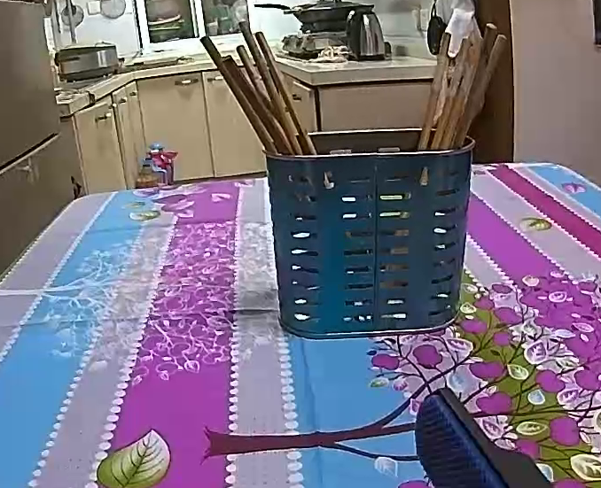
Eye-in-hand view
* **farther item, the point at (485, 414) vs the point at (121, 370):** The point at (121, 370).
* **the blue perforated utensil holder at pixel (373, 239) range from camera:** 38.9 cm.
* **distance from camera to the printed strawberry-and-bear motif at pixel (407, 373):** No printed strawberry-and-bear motif visible.
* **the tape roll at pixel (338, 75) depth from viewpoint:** No tape roll in view.
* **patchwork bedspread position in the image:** Not in frame.
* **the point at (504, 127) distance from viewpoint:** 162.4 cm.
